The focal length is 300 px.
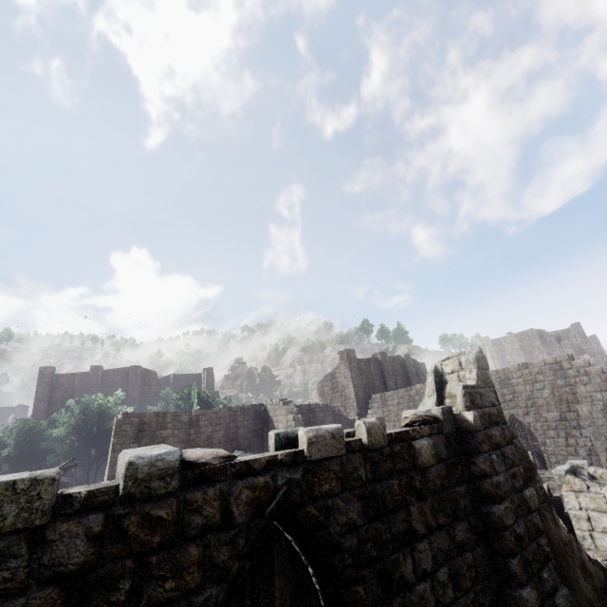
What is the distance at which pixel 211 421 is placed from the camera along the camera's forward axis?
21891 millimetres

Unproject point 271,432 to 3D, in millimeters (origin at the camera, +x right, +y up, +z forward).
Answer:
(-436, -1763, 4164)

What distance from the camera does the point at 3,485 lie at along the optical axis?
2.22 m

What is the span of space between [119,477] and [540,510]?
24.6 feet

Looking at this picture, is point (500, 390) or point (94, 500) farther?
point (500, 390)

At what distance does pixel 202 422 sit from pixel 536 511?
2027cm

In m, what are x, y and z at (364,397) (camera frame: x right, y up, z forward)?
(6.19, -9.55, 30.72)

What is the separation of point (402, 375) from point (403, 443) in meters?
32.8

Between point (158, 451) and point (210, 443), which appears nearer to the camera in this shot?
point (158, 451)

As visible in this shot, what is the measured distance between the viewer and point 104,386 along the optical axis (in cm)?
3781

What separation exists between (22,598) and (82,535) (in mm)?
432

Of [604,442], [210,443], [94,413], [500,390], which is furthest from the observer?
[94,413]

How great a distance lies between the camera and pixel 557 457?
16250 mm

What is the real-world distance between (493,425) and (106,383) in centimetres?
4356

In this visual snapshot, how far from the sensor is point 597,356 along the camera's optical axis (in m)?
64.4

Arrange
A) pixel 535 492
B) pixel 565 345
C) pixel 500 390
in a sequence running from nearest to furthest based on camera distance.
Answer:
pixel 535 492 → pixel 500 390 → pixel 565 345

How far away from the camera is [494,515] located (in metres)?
4.89

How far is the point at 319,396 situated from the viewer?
34344mm

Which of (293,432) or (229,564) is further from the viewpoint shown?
(293,432)

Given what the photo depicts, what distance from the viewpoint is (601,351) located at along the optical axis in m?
64.0

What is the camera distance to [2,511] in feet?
7.13

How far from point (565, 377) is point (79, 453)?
122 ft

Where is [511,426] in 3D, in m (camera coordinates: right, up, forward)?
(12.64, -7.46, 18.42)
